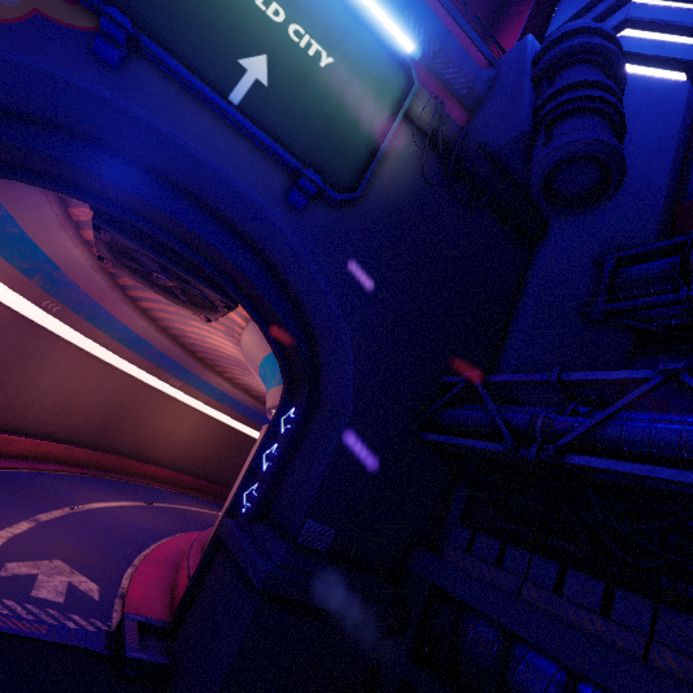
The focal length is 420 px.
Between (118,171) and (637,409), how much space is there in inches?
657

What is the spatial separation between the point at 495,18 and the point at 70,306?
3752 cm

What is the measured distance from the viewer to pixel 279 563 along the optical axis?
10.0 m

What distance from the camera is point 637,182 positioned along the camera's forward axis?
1600 centimetres

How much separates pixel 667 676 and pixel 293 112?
13.9 metres

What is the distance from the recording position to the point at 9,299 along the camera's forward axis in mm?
22053

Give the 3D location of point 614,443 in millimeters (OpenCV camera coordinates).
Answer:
(5183, 1868, 7816)

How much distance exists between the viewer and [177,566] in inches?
788

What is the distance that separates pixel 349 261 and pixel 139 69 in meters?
6.68

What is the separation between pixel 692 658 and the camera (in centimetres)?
643

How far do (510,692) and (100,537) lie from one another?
18792mm

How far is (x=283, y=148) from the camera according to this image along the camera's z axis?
10.6 m

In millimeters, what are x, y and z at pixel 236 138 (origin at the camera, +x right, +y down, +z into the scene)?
(-2799, -5352, 10840)

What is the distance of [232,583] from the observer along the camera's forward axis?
36.4 ft

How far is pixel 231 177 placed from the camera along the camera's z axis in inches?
421

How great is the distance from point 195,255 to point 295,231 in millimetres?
5049

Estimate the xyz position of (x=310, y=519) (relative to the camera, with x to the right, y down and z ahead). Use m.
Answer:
(-0.92, 4.55, 10.90)

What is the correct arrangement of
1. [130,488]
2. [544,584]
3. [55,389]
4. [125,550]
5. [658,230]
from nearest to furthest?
[544,584] < [658,230] < [125,550] < [55,389] < [130,488]

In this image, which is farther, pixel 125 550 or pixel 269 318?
pixel 125 550

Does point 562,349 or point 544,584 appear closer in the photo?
point 544,584

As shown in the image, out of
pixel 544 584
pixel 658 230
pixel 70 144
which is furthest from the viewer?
pixel 658 230

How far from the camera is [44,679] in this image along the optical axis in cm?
960
